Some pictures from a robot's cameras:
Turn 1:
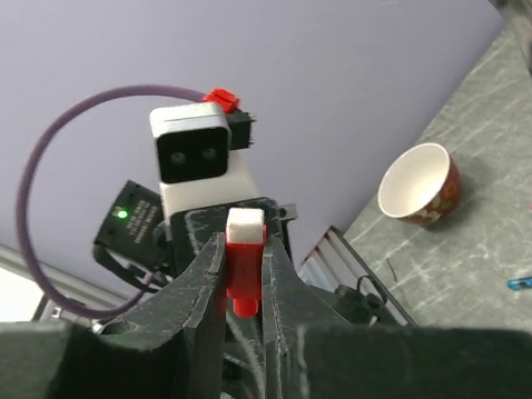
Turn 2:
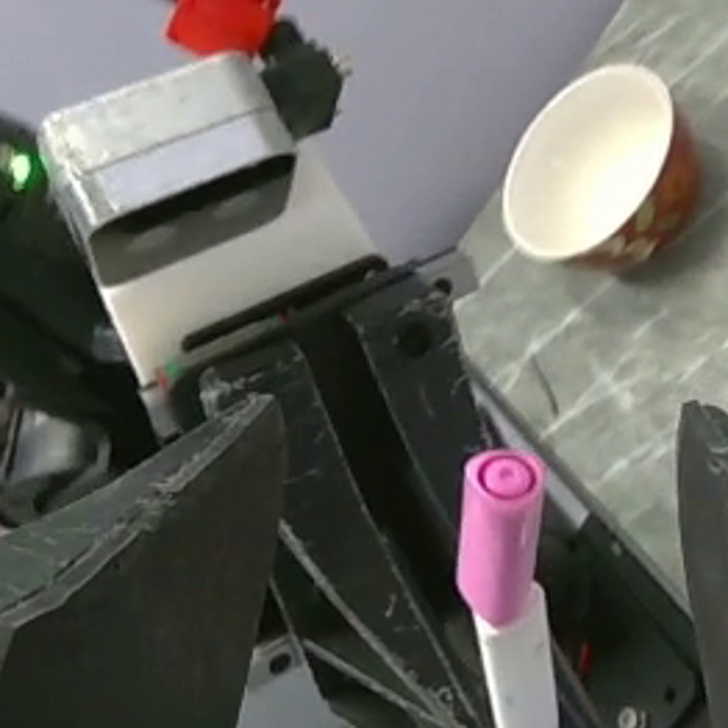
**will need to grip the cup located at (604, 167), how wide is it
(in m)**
~0.115 m.

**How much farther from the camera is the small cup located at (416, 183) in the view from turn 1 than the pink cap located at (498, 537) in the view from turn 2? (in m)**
0.459 m.

